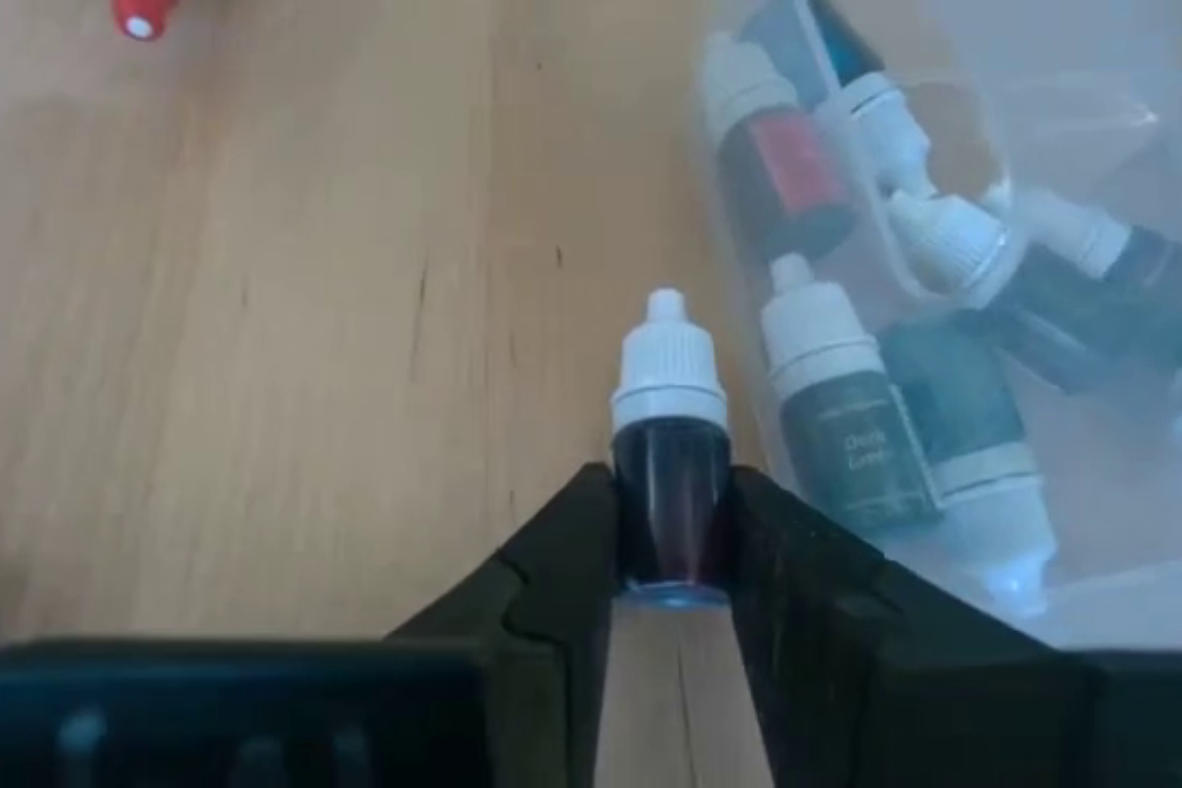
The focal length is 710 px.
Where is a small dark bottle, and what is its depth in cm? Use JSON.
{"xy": [786, 195], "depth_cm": 12.0}
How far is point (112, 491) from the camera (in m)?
0.10
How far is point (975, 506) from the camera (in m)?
0.10
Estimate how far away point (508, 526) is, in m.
0.11
